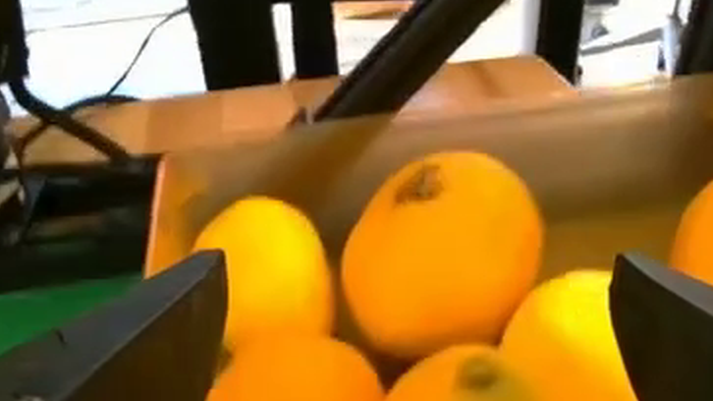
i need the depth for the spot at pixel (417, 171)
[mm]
~229 millimetres
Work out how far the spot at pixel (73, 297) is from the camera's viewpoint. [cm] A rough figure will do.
~28 centimetres
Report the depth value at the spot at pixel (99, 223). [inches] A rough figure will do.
~12 inches
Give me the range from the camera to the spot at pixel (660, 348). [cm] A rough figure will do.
~9 centimetres
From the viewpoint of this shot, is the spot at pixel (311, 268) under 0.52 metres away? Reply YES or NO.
YES
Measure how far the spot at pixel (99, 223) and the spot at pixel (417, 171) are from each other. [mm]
~157 millimetres
